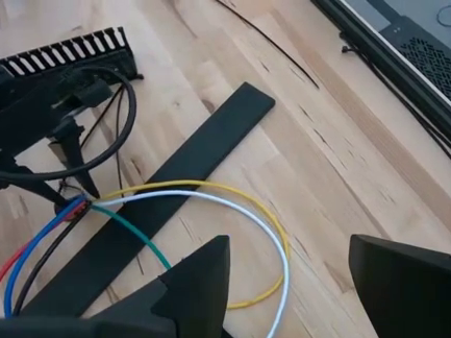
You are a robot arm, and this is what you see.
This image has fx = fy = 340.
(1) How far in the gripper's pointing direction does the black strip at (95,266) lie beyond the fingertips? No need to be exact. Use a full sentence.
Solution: In the gripper's forward direction, the gap from the tips to the black strip at (95,266) measures 8 inches.
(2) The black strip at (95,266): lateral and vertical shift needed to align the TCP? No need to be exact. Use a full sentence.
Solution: Pointing the fingers straight at the black strip at (95,266) calls for a shift of 7 inches left and 6 inches down.
